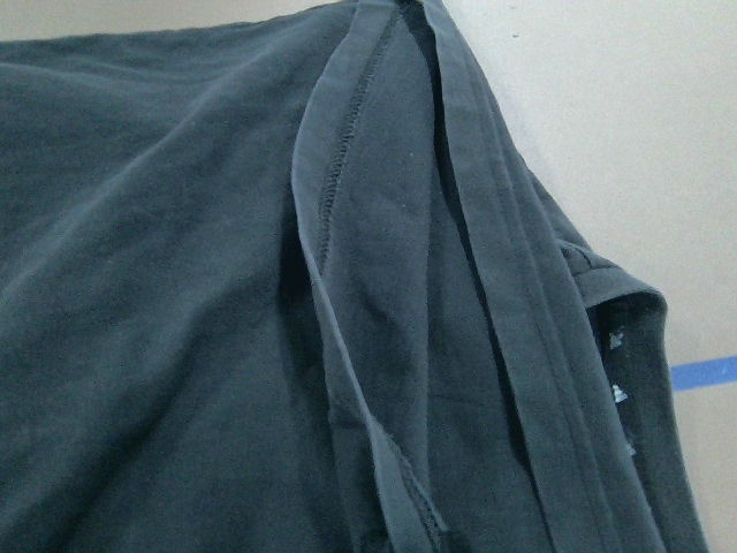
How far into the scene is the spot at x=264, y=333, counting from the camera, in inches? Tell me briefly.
Roughly 7.6 inches.
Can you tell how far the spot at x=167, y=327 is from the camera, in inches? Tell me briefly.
Depth: 7.3 inches.
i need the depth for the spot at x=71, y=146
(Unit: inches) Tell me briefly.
8.4 inches, roughly.
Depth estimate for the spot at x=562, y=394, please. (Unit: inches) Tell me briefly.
Estimated at 7.3 inches.
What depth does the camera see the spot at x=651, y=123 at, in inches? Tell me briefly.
Around 10.4 inches.
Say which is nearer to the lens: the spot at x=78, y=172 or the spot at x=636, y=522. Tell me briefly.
I'd say the spot at x=636, y=522.
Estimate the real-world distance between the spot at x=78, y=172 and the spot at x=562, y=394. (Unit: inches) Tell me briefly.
They're about 7.9 inches apart.
